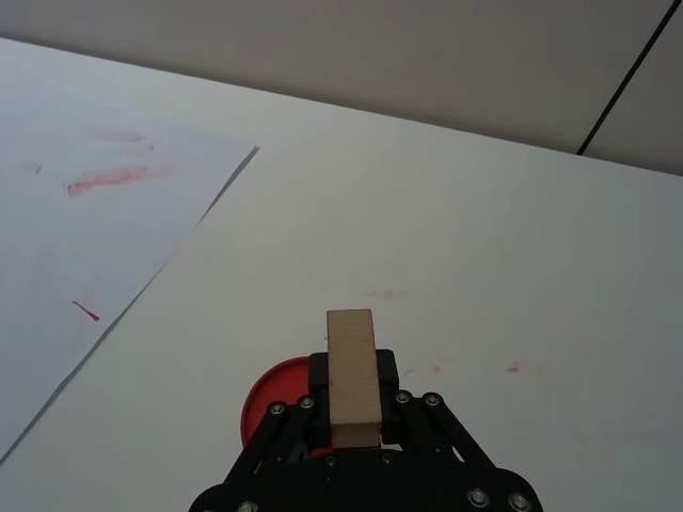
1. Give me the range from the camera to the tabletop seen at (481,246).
300 mm
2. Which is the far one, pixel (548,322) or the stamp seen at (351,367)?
Pixel (548,322)
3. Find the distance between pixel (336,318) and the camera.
161 mm
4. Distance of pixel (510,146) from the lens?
367 mm
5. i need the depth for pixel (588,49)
337 mm
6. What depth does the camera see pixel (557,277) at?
292 mm
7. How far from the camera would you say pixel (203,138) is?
337 mm
